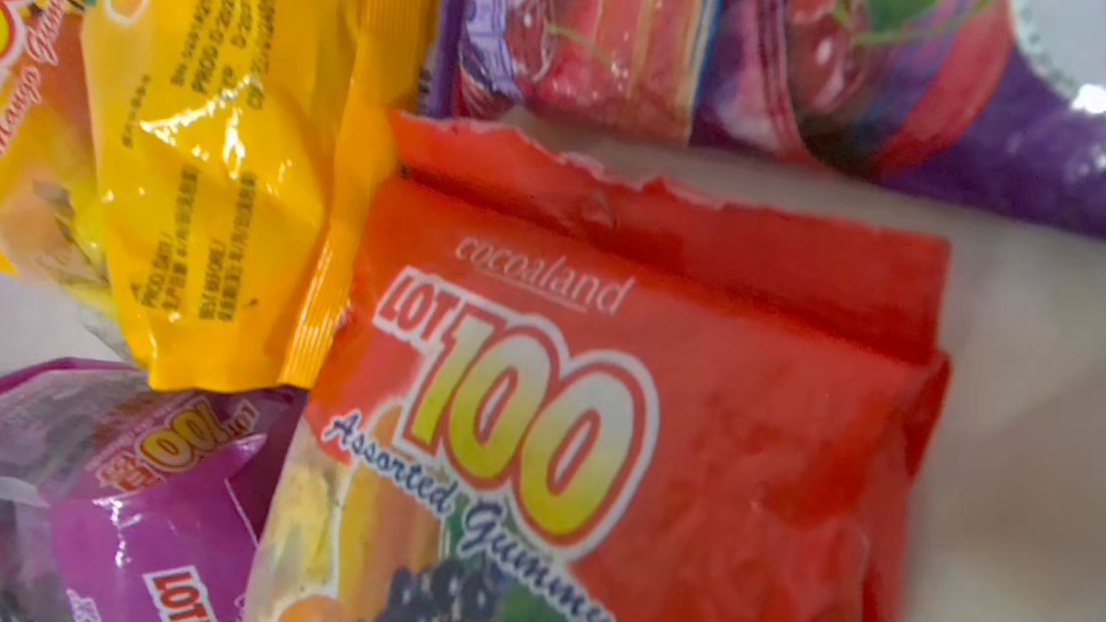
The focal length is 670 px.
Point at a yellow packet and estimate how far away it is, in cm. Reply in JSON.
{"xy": [260, 22], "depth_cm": 13.7}
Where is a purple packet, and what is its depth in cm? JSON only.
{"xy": [69, 494], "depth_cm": 17.7}
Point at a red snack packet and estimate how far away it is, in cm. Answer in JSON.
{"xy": [572, 605], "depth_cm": 9.8}
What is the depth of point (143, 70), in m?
0.143
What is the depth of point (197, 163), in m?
0.144
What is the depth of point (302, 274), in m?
0.151
